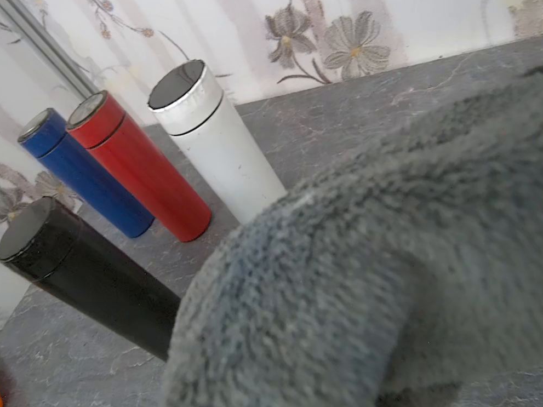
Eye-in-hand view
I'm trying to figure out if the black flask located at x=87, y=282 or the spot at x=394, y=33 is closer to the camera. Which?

The black flask located at x=87, y=282 is the nearer one.

